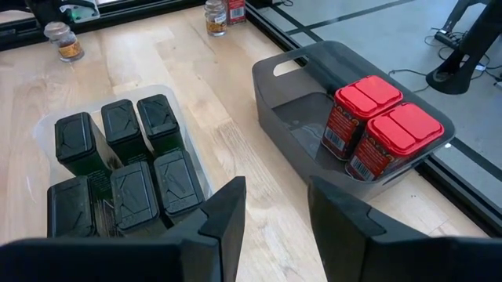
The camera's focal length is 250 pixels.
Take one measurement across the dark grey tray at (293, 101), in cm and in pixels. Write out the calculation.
True span ≈ 16.1 cm
Edge pixels: (301, 176), (377, 67)
Apparent span = √((377 − 301)² + (176 − 67)²) = 133 px
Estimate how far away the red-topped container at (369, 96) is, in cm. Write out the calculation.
True span ≈ 9.9 cm
Edge pixels: (324, 144), (383, 80)
Apparent span = √((383 − 324)² + (144 − 80)²) = 87 px
Depth = focal length × true span ÷ apparent span = 250 × 9.9 ÷ 87 = 28.4 cm
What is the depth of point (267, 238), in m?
0.260
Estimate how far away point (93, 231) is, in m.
0.180
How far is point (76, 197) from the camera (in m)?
0.194
